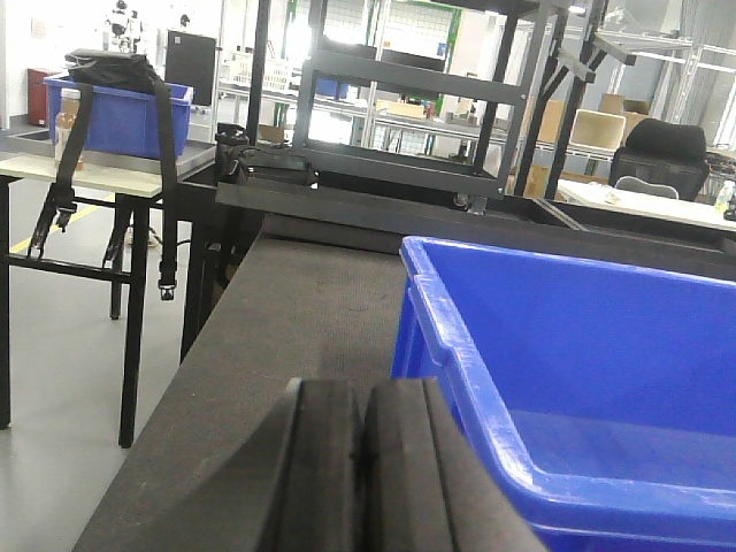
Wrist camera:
Tell me if the spot at x=124, y=188 is beyond 100 inches from the camera. (yes/no)
no
Estimate the camera's range to the spot at x=244, y=335. [inches]
27.4
Who is nearer to the camera, the spot at x=246, y=334 or the spot at x=514, y=114?
spot at x=246, y=334
Based on this photo, what's the distance between the spot at x=244, y=335 and the spot at x=662, y=291 in inches?
18.2
